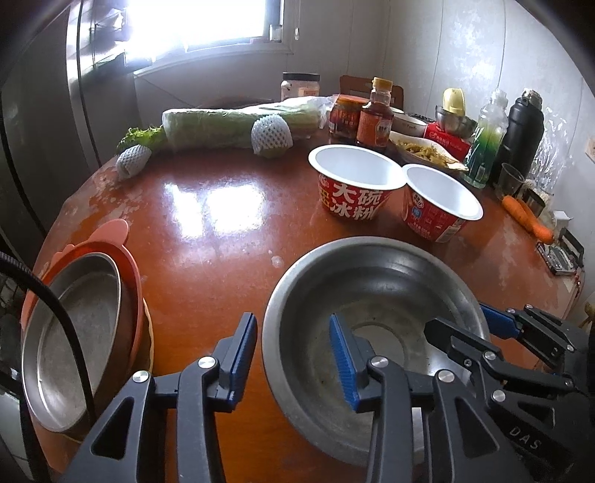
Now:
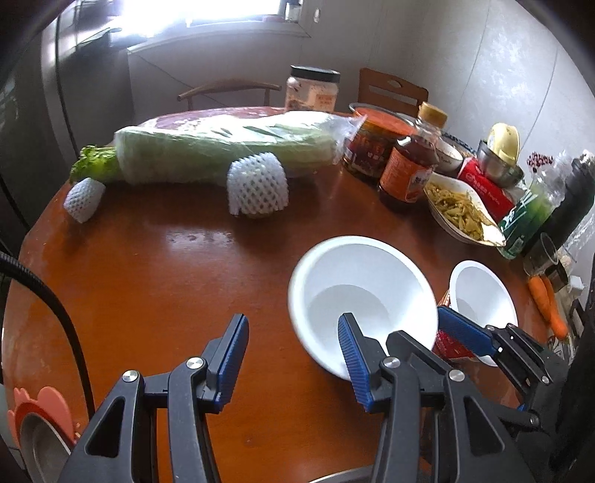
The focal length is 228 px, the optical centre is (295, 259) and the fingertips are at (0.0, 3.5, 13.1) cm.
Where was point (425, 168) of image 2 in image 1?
[385, 119]
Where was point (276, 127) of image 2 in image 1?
[279, 106]
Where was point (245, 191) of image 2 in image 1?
[265, 135]
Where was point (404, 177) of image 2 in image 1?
[371, 128]
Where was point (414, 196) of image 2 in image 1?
[382, 142]
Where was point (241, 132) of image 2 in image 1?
[257, 110]
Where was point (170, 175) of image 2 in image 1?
[205, 141]
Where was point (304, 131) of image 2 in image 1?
[298, 106]
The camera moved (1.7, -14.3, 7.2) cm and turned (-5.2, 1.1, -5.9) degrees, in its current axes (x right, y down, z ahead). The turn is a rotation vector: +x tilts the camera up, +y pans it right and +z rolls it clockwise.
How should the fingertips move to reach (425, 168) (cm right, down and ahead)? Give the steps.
In image 1: (385, 119)
Lens distortion: too large to triangulate
Depth ≈ 22.8 cm
Right of the camera ≈ 15.8 cm
Down from the camera ≈ -11.0 cm
Offset = (right, down, depth) - fingertips = (15.8, -11.0, 22.8) - (0.0, 3.5, 13.1) = (15.8, -14.5, 9.7) cm
Between the fingers? no
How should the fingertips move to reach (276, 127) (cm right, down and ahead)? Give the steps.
In image 1: (279, 106)
Lens distortion: too large to triangulate
Depth ≈ 24.1 cm
Right of the camera ≈ -2.3 cm
Down from the camera ≈ -15.9 cm
Offset = (right, down, depth) - fingertips = (-2.3, -15.9, 24.1) - (0.0, 3.5, 13.1) = (-2.3, -19.4, 11.0) cm
Between the fingers? no
